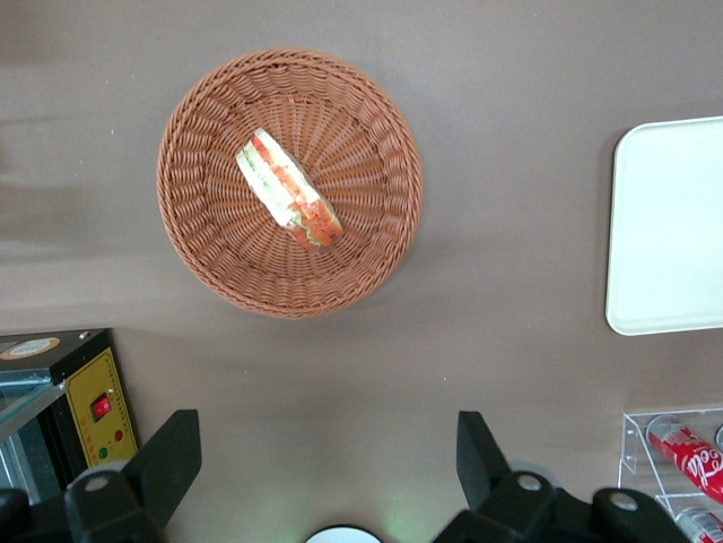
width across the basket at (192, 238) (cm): 29.2
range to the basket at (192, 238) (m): 0.510
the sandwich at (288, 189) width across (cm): 5.0
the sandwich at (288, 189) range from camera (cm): 42.3
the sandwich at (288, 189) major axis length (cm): 13.6
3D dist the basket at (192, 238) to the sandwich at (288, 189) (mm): 159
